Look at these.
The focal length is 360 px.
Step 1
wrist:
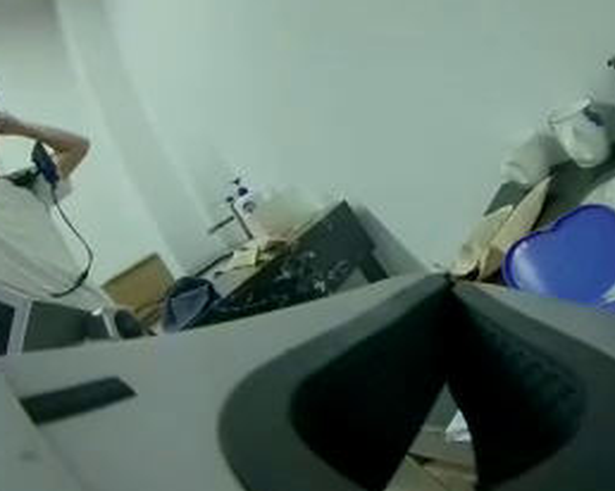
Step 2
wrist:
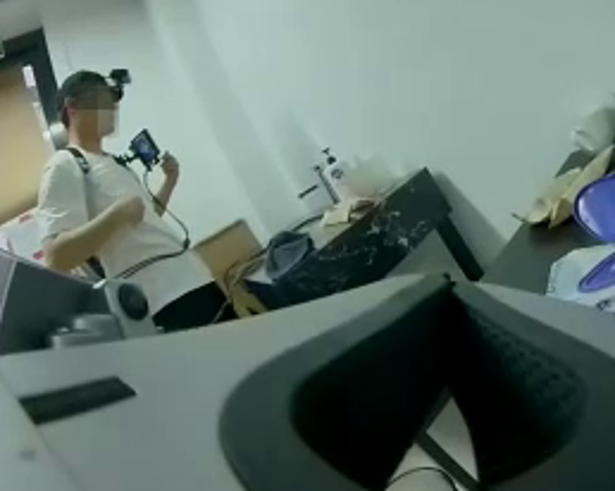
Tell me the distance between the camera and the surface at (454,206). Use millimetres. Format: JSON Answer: {"estimate_mm": 973}
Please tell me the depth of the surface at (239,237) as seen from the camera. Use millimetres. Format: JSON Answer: {"estimate_mm": 2132}
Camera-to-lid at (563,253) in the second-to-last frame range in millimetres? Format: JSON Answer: {"estimate_mm": 254}
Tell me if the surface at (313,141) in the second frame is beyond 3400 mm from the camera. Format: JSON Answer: {"estimate": false}
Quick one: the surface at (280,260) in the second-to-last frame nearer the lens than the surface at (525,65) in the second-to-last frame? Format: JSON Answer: {"estimate": false}
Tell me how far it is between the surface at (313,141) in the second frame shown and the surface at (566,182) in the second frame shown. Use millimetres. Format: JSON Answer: {"estimate_mm": 1066}
